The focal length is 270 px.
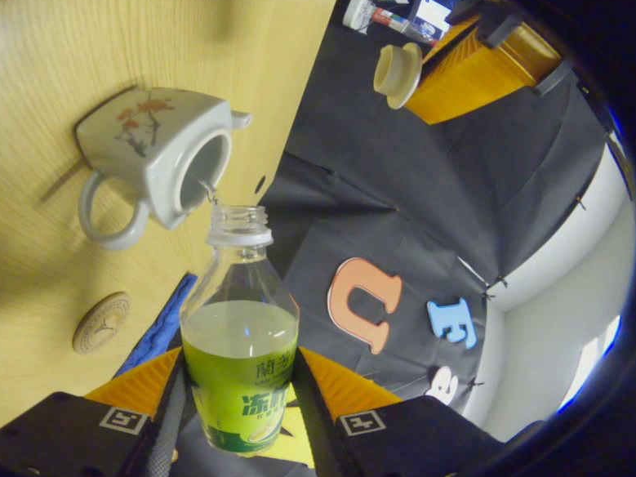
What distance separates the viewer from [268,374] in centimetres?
10.0

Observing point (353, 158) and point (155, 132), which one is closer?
point (155, 132)

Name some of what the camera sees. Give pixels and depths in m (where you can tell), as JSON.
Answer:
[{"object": "white teapot", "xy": [153, 161], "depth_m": 0.067}, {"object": "water bottle", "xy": [240, 361]}, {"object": "round coaster", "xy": [100, 323]}, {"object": "teapot lid", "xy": [397, 75]}]

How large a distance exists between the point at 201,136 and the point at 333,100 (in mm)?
1017

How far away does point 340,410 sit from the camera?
77mm

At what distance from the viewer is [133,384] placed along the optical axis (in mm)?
71

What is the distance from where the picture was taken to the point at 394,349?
83.8cm

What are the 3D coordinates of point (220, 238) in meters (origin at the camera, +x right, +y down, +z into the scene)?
(-0.039, 0.000, 0.101)

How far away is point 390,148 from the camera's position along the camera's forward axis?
96.5cm

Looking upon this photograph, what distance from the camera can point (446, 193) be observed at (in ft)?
3.366

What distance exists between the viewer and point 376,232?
93.8 centimetres

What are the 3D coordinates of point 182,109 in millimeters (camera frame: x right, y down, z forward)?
(-48, -57, 79)

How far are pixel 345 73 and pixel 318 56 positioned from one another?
0.136 metres

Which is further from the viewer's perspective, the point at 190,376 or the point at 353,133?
the point at 353,133

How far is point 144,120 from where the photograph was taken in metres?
0.072

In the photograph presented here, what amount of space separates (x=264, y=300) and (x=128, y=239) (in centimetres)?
6.1

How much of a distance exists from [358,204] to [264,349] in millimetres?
860

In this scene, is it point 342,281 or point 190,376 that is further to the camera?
point 342,281
